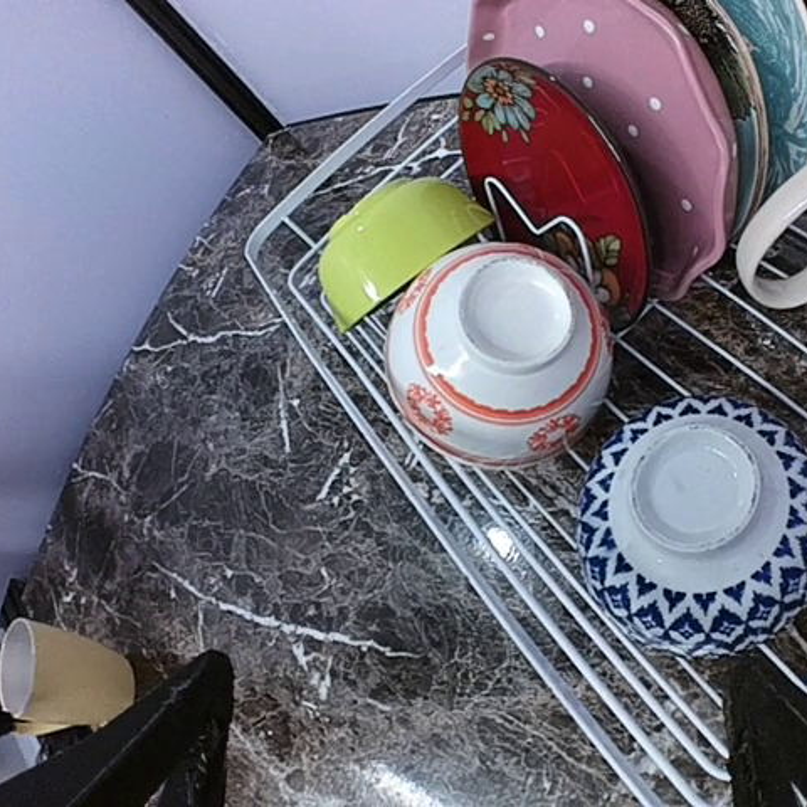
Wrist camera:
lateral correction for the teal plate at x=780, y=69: right
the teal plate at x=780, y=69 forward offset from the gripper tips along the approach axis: 18.7 centimetres
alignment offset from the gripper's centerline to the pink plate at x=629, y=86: right by 6.8 centimetres, up by 12.0 centimetres
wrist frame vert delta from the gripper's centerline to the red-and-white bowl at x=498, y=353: up by 0.8 centimetres
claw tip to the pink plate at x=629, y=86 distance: 25.3 centimetres
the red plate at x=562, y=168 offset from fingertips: right by 3.9 centimetres, up by 7.7 centimetres, forward by 22.4 centimetres
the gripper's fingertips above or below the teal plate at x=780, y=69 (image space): below
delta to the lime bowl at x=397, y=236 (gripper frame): left by 4.2 centimetres, up by 4.3 centimetres, forward by 22.7 centimetres
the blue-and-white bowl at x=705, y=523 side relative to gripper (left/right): right
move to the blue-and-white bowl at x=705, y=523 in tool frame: right by 7.8 centimetres, down by 3.1 centimetres, forward by 9.0 centimetres
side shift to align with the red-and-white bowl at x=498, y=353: right by 0.7 centimetres
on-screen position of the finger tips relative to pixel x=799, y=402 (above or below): below
